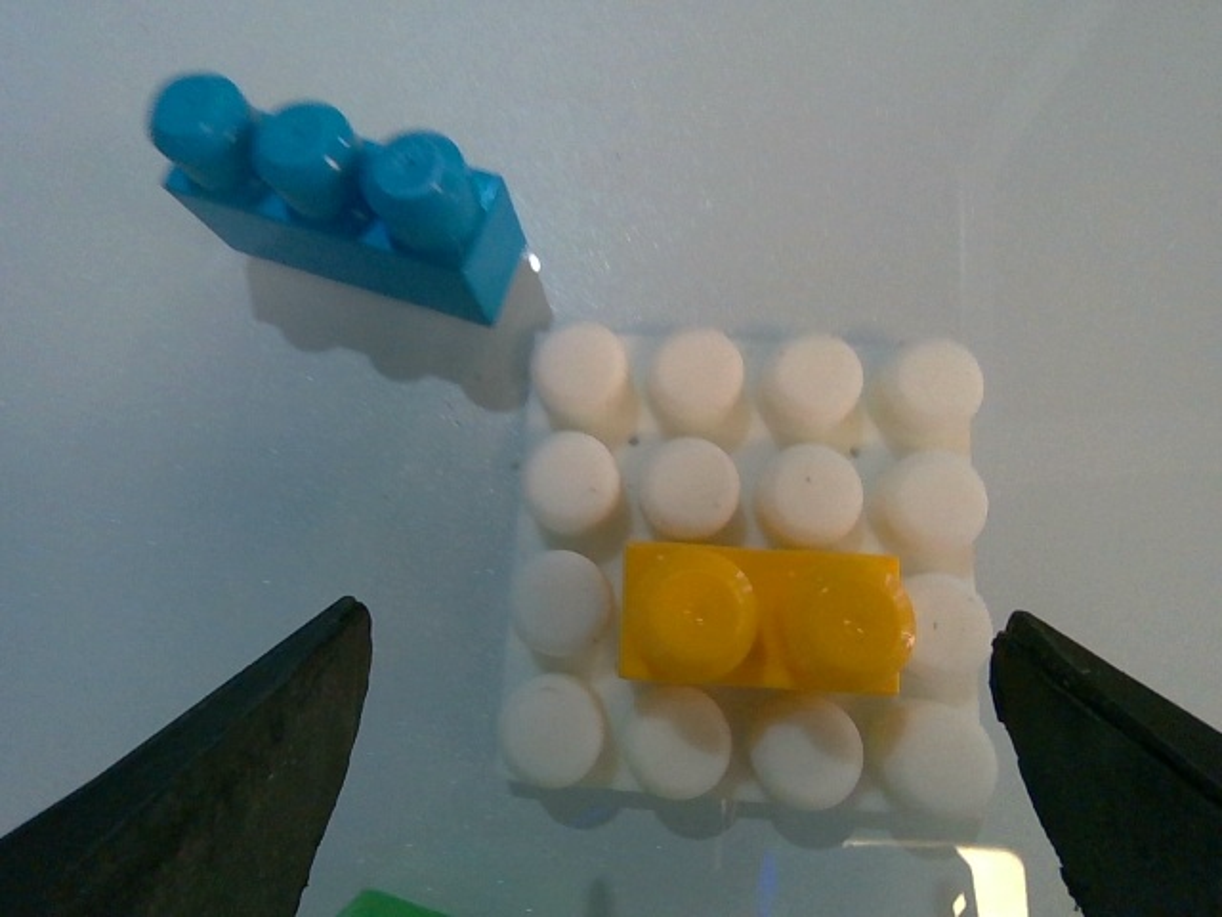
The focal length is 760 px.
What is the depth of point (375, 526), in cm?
25.6
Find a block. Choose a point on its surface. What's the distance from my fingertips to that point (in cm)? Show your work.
Where the fingertips would meet: pixel (676, 629), depth ~ 10.2 cm
Block: pixel (764, 616), depth ~ 16.7 cm
Ahead = object depth - fingertip depth = 16.7 - 10.2 = 6.5 cm
Right of the fingertips ~ 2.5 cm
Down from the fingertips ~ 1.1 cm
Straight-line distance = sqrt(ahead**2 + right**2 + down**2) = sqrt(6.5**2 + 2.5**2 + 1.1**2) = 7.1 cm
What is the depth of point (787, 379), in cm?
20.4
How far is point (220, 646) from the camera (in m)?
0.248
